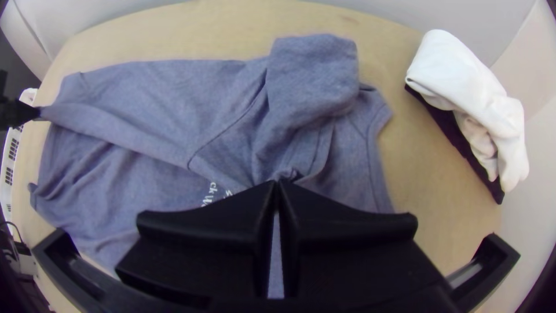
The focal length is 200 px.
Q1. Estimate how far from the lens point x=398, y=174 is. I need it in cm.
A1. 18.5 centimetres

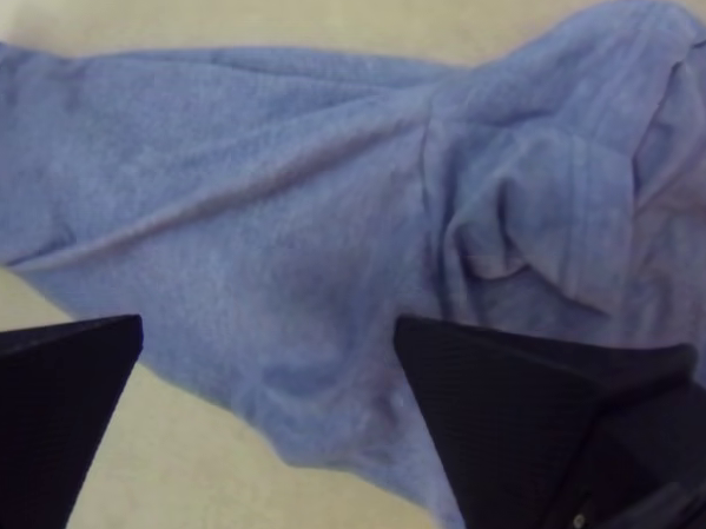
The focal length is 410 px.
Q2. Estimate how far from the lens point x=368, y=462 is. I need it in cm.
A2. 15.6 centimetres

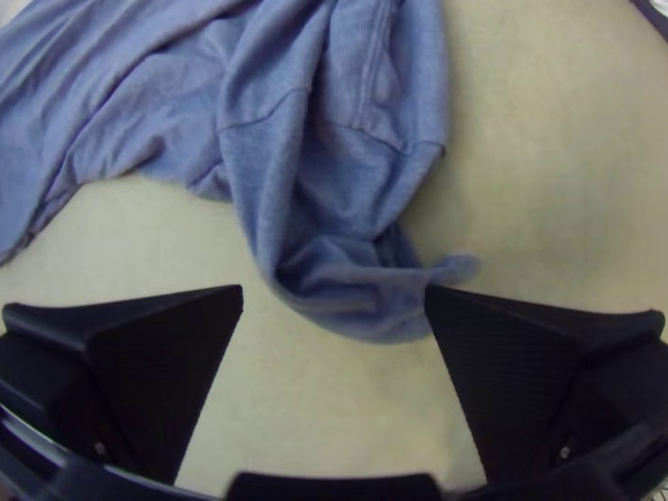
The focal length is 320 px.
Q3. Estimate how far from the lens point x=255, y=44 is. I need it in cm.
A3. 12.9 centimetres

